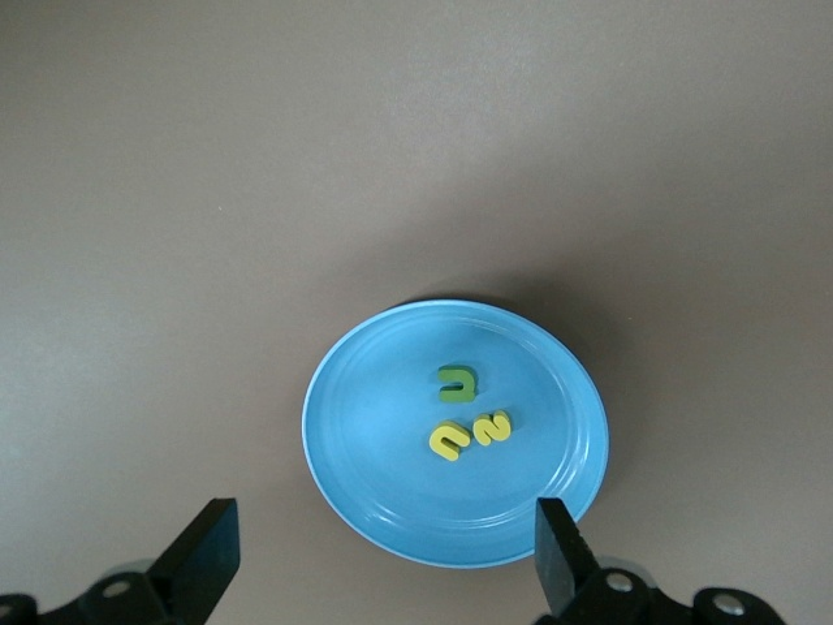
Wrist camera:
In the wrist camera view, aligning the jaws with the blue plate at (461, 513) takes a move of 1.5 inches to the right and 3.7 inches down.
